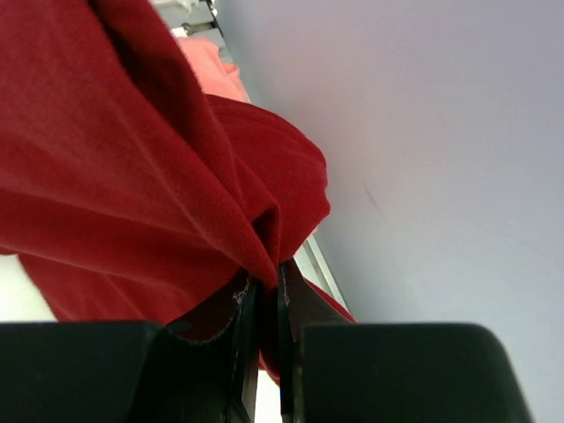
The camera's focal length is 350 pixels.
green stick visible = Nope
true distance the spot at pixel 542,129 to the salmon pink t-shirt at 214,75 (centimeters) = 25.0
